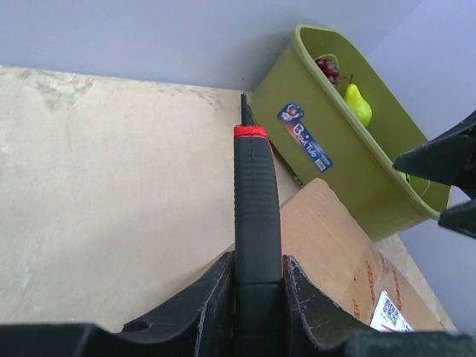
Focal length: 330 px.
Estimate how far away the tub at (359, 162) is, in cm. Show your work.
Real size ≈ 33.2 cm
Edges: (281, 55), (413, 224)
Apparent size = √((413 - 281)² + (224 - 55)²) = 214 px
Depth = focal length · real size / apparent size = 330 · 33.2 / 214 = 51.2 cm
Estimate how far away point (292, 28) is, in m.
0.57
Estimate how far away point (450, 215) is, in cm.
22.6
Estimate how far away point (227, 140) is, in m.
0.53
